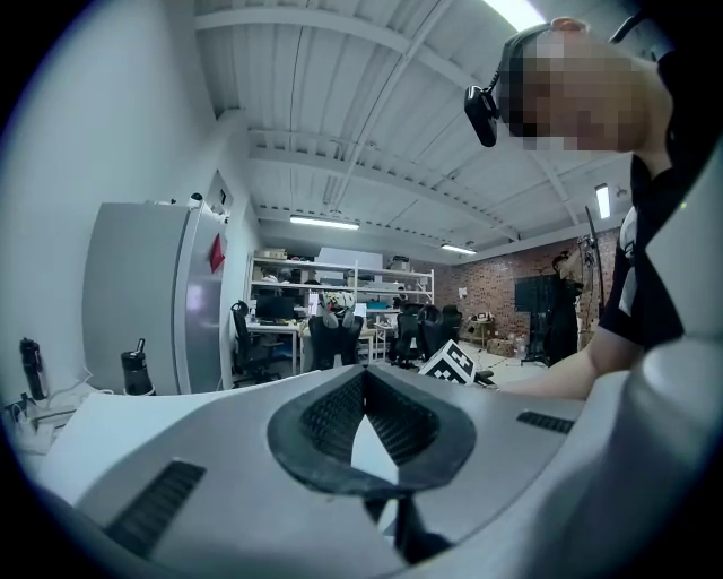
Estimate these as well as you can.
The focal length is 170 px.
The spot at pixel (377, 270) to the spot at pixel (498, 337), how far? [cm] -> My estimate is 343.9 cm.
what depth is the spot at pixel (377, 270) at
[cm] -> The spot at pixel (377, 270) sits about 345.2 cm away.
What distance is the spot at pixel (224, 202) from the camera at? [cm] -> Around 122.5 cm.
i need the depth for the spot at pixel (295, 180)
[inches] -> The depth is 88.2 in.
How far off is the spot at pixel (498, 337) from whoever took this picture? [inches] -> 135.6 in or so.
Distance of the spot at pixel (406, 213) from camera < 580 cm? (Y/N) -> Y.
